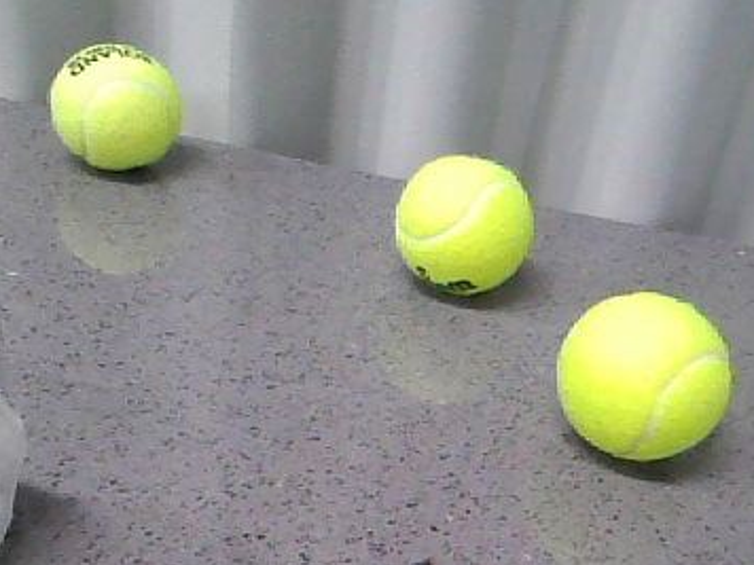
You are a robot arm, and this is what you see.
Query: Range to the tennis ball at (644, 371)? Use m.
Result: 0.390
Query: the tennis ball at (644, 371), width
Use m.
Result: 0.066
